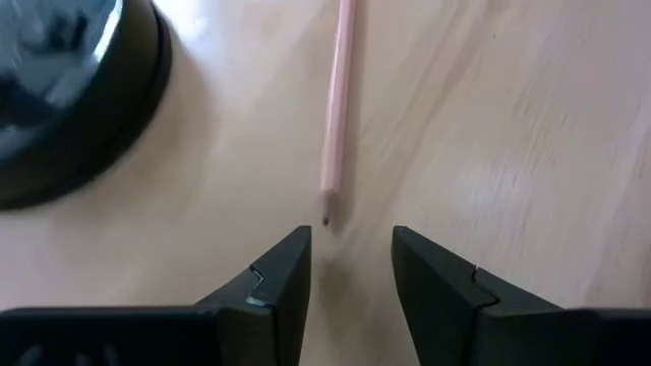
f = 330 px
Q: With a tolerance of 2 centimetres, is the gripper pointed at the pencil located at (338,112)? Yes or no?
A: no
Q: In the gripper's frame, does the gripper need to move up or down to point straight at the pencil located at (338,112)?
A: up
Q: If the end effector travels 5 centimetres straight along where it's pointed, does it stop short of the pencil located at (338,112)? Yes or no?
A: no
